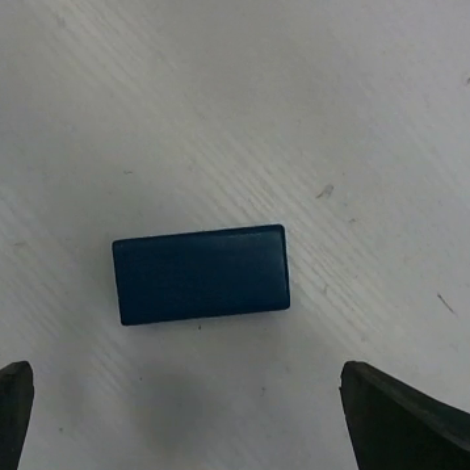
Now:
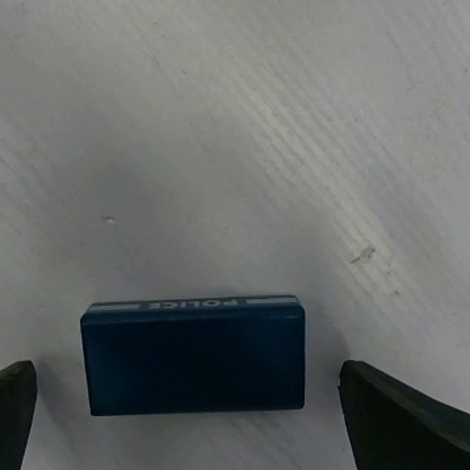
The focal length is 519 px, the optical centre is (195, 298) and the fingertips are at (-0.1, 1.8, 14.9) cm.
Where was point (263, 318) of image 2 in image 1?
[252, 235]
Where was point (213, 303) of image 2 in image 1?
[214, 231]
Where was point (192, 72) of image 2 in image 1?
[188, 61]
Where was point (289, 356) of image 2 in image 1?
[275, 264]
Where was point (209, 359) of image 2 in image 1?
[214, 270]
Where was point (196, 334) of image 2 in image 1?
[203, 251]
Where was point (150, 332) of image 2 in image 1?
[167, 250]
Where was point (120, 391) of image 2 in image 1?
[144, 299]
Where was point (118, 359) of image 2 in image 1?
[143, 272]
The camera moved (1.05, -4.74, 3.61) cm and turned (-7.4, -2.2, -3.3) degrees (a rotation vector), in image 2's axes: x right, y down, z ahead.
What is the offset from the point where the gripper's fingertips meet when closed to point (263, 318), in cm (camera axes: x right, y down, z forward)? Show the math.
In image 1: (252, 235)
Lens distortion: small
Corrected for the turn = (252, 235) rotated by (7.4, 2.2, 3.3) degrees = (280, 169)
Disparity in y = 169 - 318 = -149 px
Pixels from centre = 169 - 298 = -129 px
Depth = (focal length * move down - pixels from centre * move ahead) / disparity = (519 * (-4.74) - (-129) * 3.61) / (-149) = (-2460.06 - (-465.69)) / (-149) = -1994.37 / (-149) = 13.4 cm
Right of the camera = (x - centre x) * depth / focal length = (263 - 195) * 13.4 / 519 = 1.8 cm
Down from the camera = (y - centre y) * depth / focal length = (318 - 298) * 13.4 / 519 = 0.5 cm
From the fingertips = (right, down, depth) - fingertips = (1.8, 0.5, 13.4) - (-0.1, 1.8, 14.9) = (1.9, -1.3, -1.5) cm
Between the fingers? no
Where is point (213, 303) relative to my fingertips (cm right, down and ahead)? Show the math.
In image 1: (214, 231)
Lens distortion: small
Corrected for the turn = (214, 231) rotated by (7.4, 2.2, 3.3) degrees = (241, 163)
Disparity in y = 163 - 303 = -140 px
Pixels from centre = 163 - 298 = -135 px
Depth = (focal length * move down - pixels from centre * move ahead) / disparity = (519 * (-4.74) - (-135) * 3.61) / (-140) = (-2460.06 - (-487.35)) / (-140) = -1972.71 / (-140) = 14.1 cm
Right of the camera = (x - centre x) * depth / focal length = (213 - 195) * 14.1 / 519 = 0.5 cm
Down from the camera = (y - centre y) * depth / focal length = (303 - 298) * 14.1 / 519 = 0.1 cm
From the fingertips = (right, down, depth) - fingertips = (0.5, 0.1, 14.1) - (-0.1, 1.8, 14.9) = (0.6, -1.7, -0.8) cm
Between the fingers? maybe
